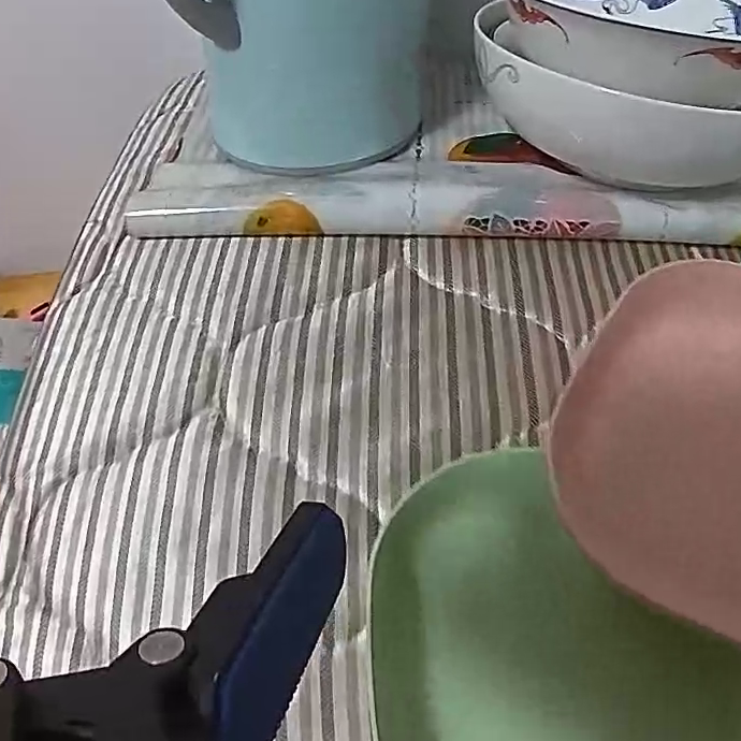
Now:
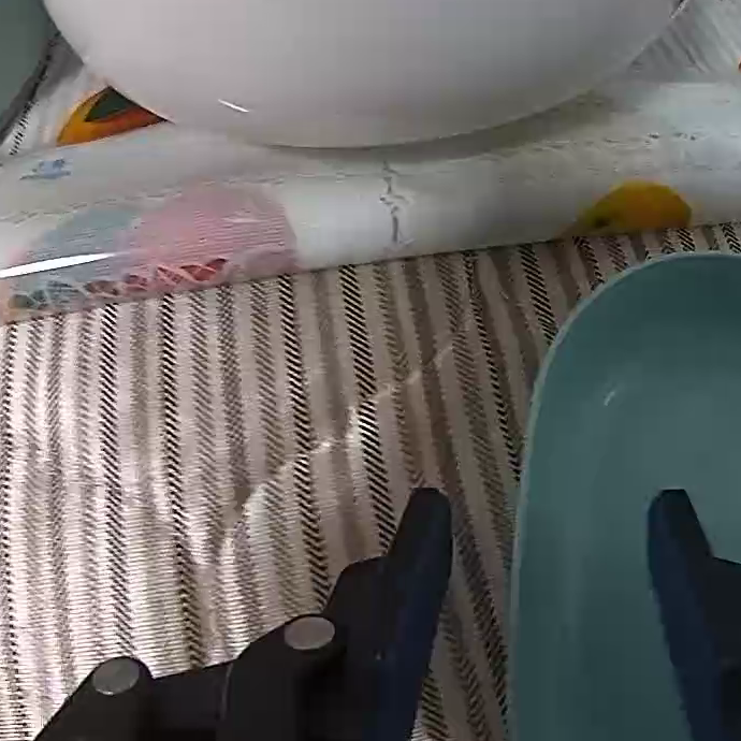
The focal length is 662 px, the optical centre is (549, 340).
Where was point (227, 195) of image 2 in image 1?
[586, 196]
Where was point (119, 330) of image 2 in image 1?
[517, 251]
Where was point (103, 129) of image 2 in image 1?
[479, 159]
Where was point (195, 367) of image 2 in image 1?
[561, 272]
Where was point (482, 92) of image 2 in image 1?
[709, 167]
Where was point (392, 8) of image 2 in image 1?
[690, 125]
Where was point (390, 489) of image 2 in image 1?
hidden
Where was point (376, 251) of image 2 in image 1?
[651, 235]
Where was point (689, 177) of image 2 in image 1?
out of view
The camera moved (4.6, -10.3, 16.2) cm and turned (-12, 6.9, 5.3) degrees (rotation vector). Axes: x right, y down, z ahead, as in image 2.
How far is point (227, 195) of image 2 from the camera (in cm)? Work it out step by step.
Same point in image 1: (586, 196)
Lens distortion: too large to triangulate
Estimated depth ≈ 13.8 cm
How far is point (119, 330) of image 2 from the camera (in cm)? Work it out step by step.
Same point in image 1: (517, 251)
Lens distortion: too large to triangulate
Estimated depth ≈ 13.8 cm
